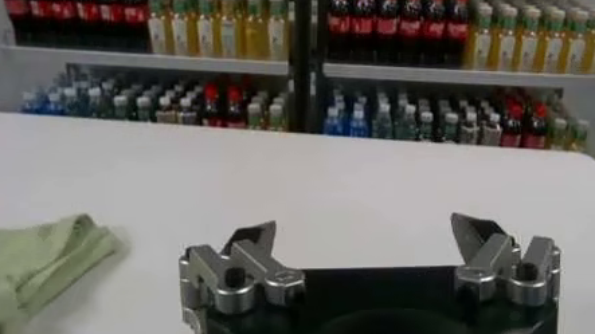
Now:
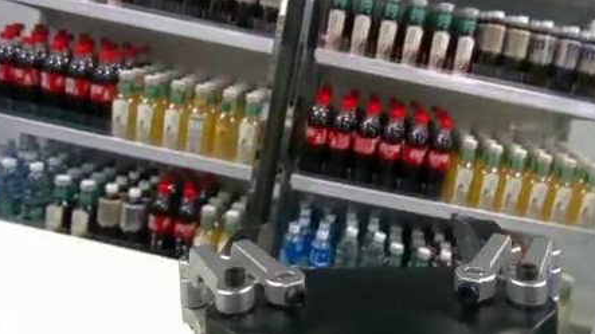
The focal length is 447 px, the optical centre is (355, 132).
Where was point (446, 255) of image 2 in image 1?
[472, 118]
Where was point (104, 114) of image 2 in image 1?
[142, 34]
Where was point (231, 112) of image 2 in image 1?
[258, 13]
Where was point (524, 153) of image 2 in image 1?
[538, 12]
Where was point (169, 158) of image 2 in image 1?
[210, 66]
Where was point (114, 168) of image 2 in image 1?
[160, 85]
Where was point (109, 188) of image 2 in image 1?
[162, 101]
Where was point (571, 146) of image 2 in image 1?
[583, 0]
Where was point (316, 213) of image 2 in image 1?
[348, 98]
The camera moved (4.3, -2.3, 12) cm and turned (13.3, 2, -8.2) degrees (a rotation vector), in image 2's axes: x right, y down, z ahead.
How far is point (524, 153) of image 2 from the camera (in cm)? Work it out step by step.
Match in image 1: (538, 12)
Lens distortion: small
Without the rotation = (538, 12) rotated by (-13.3, -2, 8.2) degrees = (523, 144)
Parallax in y = 144 - 153 = -9 px, too small to triangulate
Estimated depth ≈ 126.4 cm
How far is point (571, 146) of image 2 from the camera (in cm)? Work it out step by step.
Match in image 1: (583, 0)
Lens distortion: small
Without the rotation = (583, 0) rotated by (-13.3, -2, 8.2) degrees = (565, 139)
Parallax in y = 139 - 146 = -7 px, too small to triangulate
Estimated depth ≈ 152.3 cm
